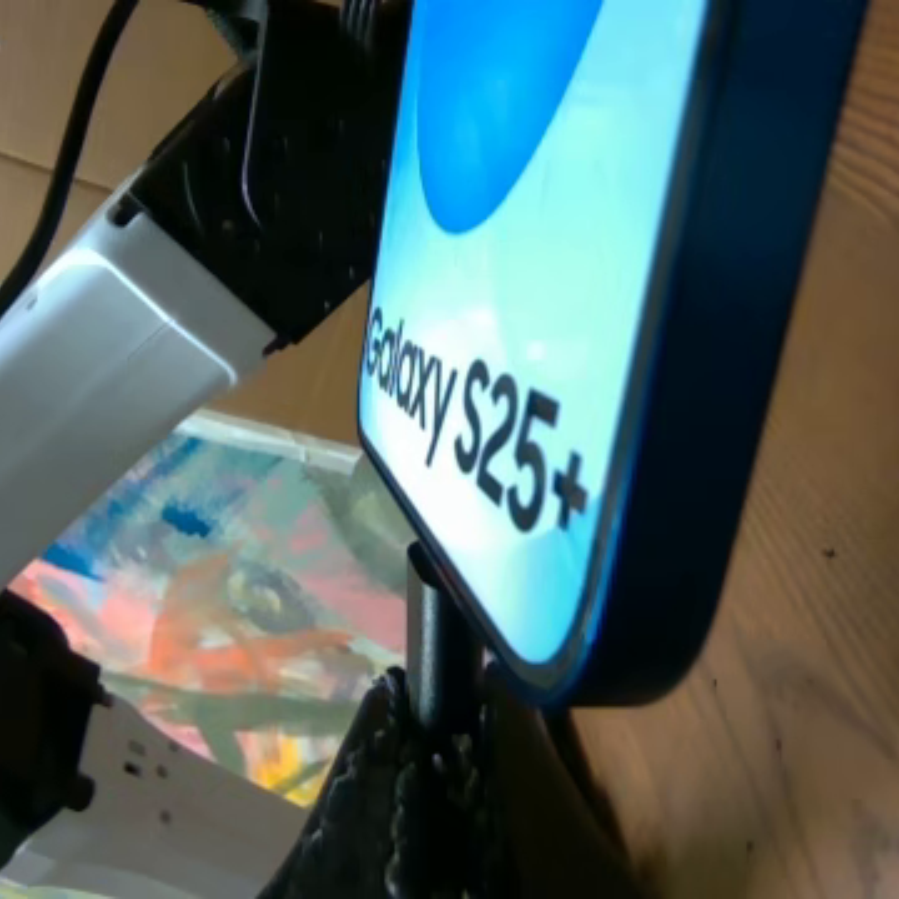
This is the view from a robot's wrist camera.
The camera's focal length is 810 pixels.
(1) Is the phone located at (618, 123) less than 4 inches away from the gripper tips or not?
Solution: Yes
